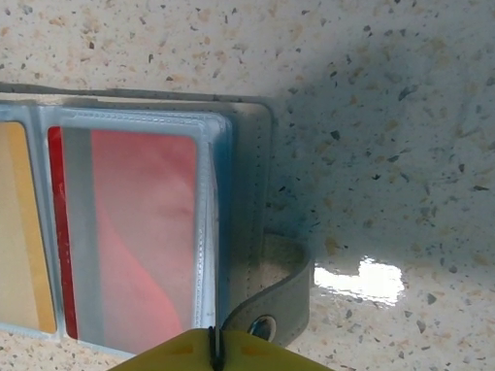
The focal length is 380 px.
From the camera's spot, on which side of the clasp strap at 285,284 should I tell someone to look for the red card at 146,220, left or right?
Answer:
left
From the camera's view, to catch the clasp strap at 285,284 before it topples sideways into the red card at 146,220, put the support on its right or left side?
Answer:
left
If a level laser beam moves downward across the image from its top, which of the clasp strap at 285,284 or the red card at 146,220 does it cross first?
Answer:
the red card
